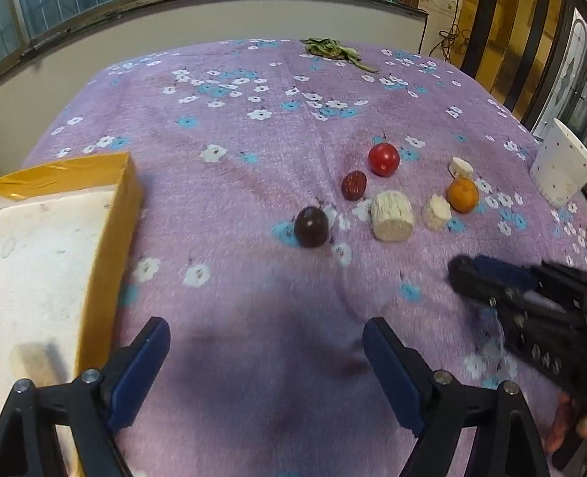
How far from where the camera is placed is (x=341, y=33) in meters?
0.97

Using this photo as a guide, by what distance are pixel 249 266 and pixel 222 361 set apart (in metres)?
0.06

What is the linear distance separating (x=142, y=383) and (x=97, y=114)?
39.3 centimetres

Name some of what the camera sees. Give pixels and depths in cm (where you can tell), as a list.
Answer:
- pale chunk (34, 362)
- yellow tray (111, 223): 14.5 cm
- white spotted cup (563, 168)

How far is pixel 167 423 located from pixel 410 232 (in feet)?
0.66

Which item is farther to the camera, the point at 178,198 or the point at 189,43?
the point at 189,43

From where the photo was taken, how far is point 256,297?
0.543ft

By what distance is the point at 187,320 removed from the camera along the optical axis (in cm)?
15.3

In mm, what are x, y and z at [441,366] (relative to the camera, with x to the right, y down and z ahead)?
(99, 82, 145)

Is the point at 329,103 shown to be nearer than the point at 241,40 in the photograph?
Yes

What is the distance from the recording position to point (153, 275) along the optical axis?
168mm

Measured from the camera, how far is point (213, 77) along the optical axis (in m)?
0.35

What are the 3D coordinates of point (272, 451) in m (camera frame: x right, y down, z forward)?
(-0.008, 0.115, 0.113)

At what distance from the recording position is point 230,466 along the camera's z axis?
106mm

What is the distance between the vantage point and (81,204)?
192mm

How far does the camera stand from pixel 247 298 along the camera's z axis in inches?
6.46

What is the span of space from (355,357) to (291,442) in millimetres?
62

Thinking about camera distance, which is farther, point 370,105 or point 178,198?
point 370,105
